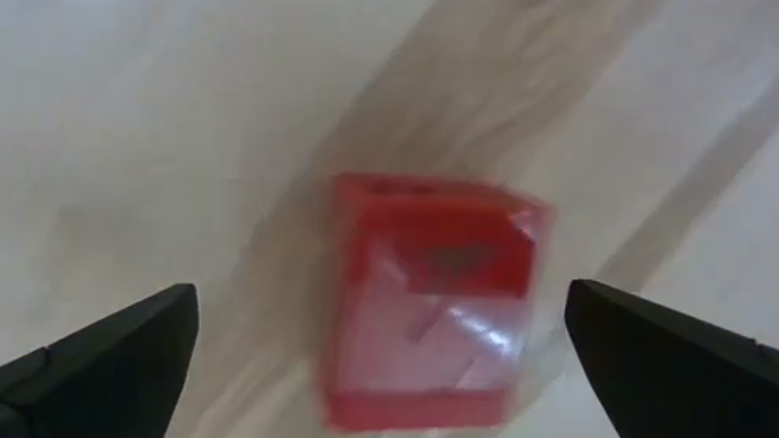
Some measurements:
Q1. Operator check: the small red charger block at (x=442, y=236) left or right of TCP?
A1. The small red charger block at (x=442, y=236)? right.

